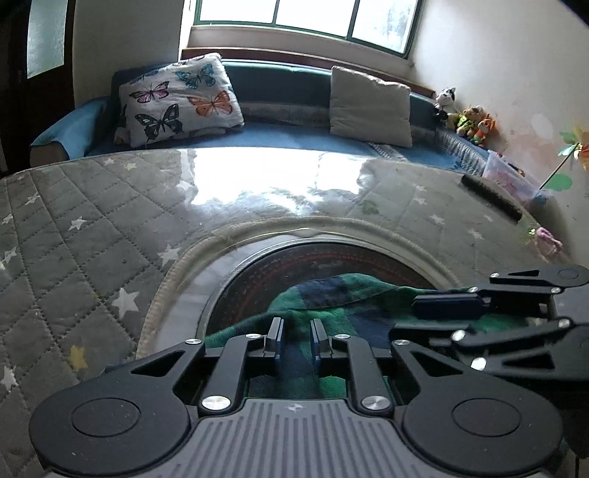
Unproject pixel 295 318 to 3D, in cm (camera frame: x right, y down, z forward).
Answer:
(-0.1, 4.0, 18.2)

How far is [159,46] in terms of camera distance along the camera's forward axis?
113.5 centimetres

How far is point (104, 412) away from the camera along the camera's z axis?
0.045 meters

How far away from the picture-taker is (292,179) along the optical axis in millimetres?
355

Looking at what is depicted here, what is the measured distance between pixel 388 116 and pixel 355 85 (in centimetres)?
29.2

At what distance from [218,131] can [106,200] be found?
1.143m

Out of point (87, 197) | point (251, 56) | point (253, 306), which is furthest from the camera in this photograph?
point (251, 56)

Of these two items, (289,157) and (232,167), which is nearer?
(232,167)

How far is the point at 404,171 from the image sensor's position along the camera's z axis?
18.00 inches

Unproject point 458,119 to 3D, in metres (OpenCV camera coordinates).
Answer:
(1.195, -1.031, 1.572)

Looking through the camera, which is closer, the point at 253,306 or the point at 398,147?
the point at 253,306

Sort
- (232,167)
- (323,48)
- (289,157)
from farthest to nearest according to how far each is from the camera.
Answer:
(323,48)
(289,157)
(232,167)

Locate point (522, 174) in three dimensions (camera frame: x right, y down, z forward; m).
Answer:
(1.339, -0.502, 1.156)

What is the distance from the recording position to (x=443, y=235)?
0.328m

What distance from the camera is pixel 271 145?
1.249 meters

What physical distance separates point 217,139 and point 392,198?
1.102m

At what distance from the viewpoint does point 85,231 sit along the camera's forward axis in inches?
8.91

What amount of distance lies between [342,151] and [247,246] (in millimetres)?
1258

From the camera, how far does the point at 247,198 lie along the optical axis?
30.8 centimetres

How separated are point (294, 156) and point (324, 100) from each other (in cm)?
140.9

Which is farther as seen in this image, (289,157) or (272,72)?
(272,72)

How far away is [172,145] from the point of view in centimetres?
110.4

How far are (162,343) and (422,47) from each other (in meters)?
2.892
